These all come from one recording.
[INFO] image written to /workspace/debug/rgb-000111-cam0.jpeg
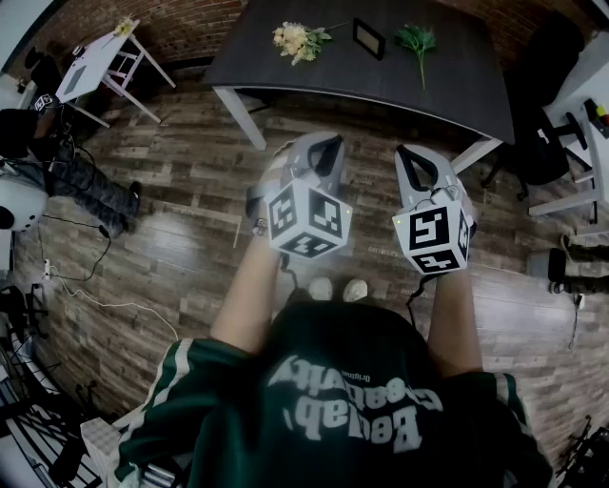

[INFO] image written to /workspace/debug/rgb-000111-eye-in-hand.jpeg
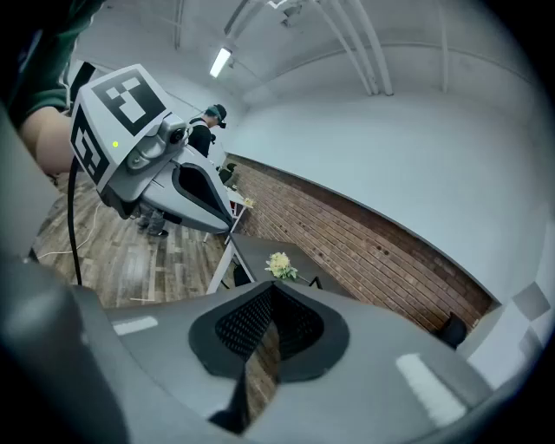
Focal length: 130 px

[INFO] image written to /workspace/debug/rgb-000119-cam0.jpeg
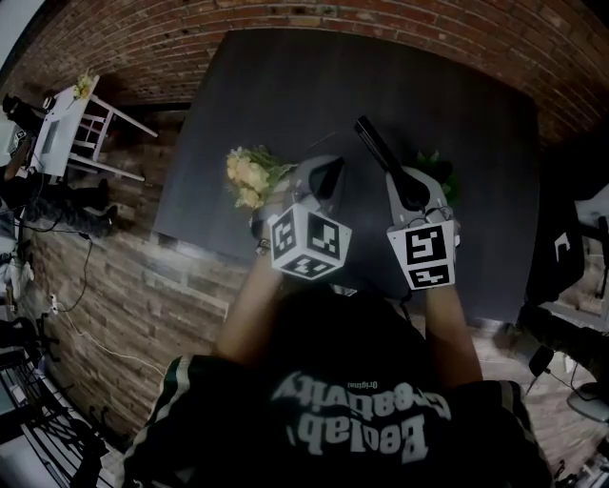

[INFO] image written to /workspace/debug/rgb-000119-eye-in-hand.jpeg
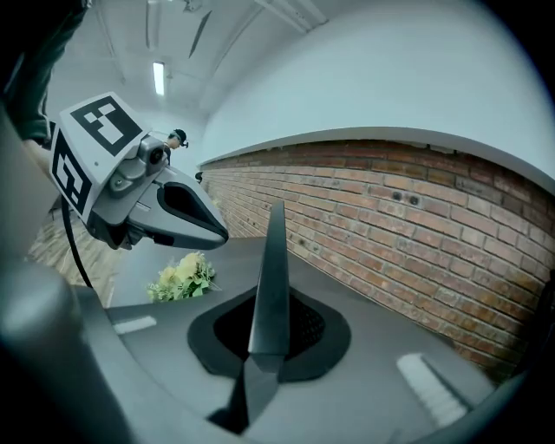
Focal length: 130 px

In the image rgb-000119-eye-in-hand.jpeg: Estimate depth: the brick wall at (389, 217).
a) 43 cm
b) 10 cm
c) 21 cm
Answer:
a) 43 cm
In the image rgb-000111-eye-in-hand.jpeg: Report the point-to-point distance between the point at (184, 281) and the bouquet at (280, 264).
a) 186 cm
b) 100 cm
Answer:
b) 100 cm
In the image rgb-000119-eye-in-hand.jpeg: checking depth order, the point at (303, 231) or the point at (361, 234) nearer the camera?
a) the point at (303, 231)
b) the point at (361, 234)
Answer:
b) the point at (361, 234)
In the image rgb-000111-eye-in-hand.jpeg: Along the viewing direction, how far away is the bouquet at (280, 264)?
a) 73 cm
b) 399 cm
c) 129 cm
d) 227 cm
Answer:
a) 73 cm
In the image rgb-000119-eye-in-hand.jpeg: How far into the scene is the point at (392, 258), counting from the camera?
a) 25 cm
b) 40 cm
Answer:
b) 40 cm
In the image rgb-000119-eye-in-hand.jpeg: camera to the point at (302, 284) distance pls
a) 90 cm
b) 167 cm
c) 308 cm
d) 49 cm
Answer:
d) 49 cm
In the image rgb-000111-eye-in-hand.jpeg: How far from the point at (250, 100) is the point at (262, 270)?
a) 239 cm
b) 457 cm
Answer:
b) 457 cm
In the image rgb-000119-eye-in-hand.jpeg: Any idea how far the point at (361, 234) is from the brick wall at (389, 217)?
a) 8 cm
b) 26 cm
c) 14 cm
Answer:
c) 14 cm
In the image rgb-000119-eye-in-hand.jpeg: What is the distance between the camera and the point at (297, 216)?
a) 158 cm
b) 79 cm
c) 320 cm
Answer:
b) 79 cm
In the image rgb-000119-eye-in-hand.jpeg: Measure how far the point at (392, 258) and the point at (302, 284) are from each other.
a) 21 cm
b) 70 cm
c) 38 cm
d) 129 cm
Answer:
c) 38 cm
